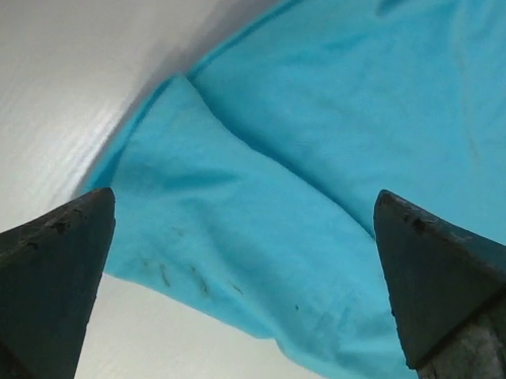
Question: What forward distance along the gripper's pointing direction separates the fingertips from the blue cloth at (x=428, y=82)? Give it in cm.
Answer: About 11.5 centimetres

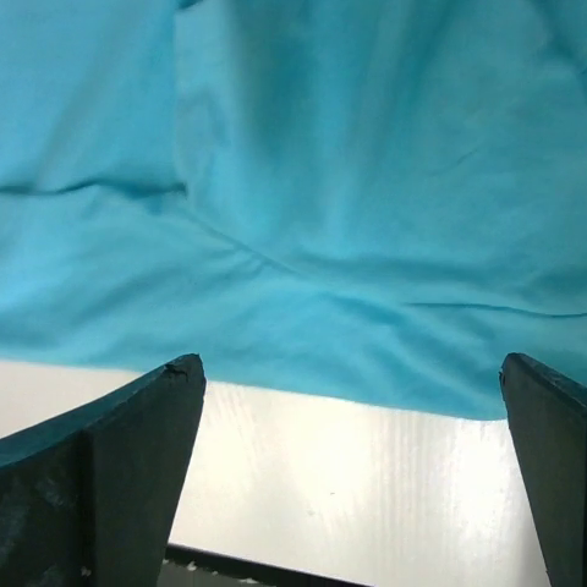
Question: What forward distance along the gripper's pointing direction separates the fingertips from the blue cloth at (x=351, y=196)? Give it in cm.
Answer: About 9.0 centimetres

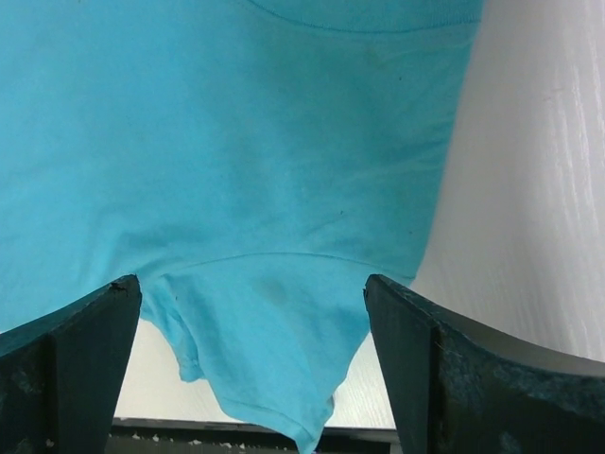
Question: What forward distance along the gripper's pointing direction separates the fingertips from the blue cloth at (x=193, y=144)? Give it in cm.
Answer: About 10.7 centimetres

